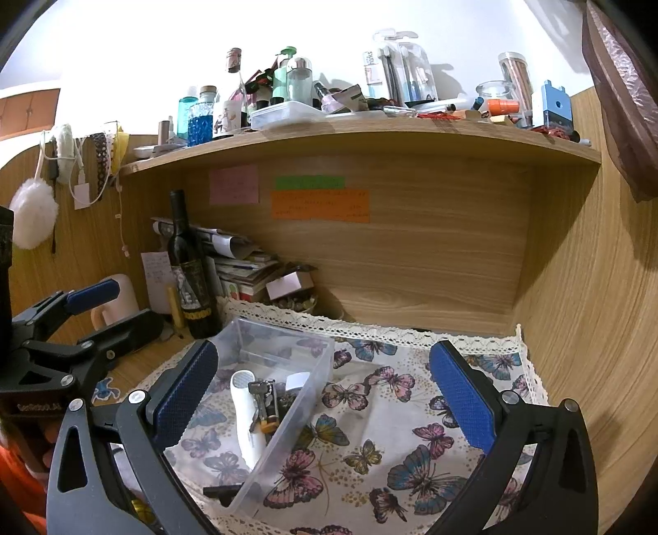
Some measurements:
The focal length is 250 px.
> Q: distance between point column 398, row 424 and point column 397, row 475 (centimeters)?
About 8cm.
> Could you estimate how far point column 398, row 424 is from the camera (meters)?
About 0.27m.
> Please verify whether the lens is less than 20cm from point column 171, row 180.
No.
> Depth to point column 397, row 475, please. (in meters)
About 0.20m.
